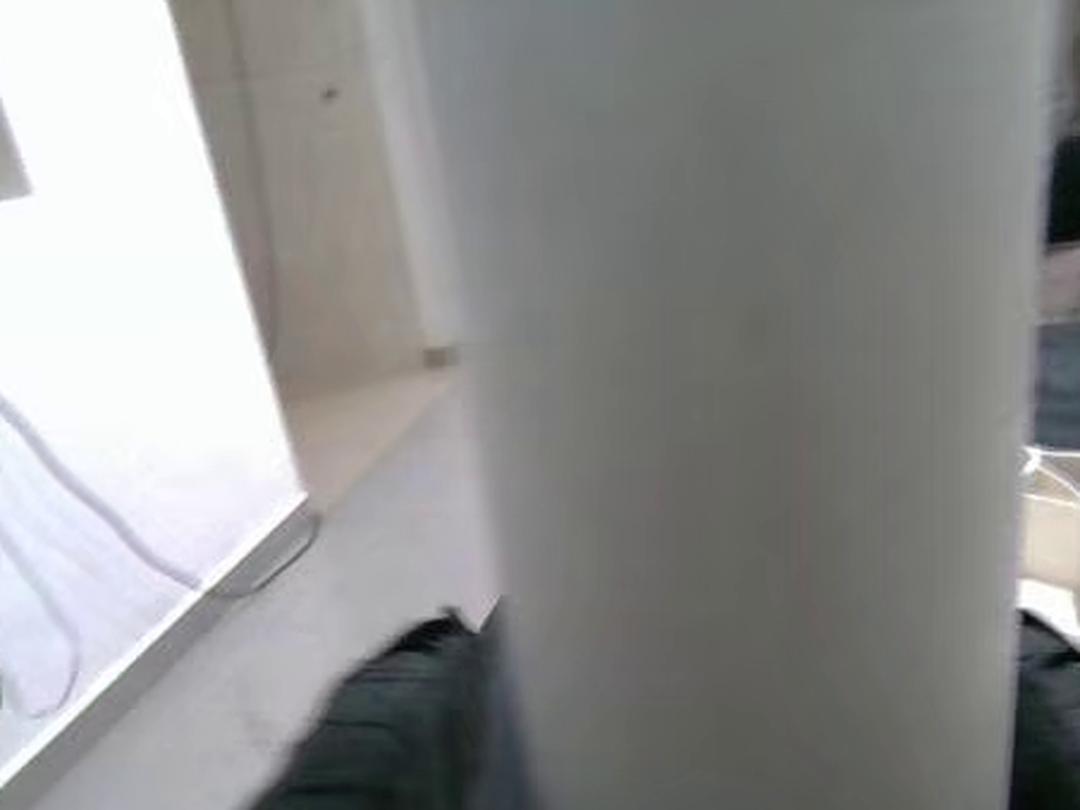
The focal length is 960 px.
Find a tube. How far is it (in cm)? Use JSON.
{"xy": [744, 531], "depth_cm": 6.0}
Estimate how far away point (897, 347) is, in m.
0.057
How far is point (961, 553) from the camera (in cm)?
6.2
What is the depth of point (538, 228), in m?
0.058
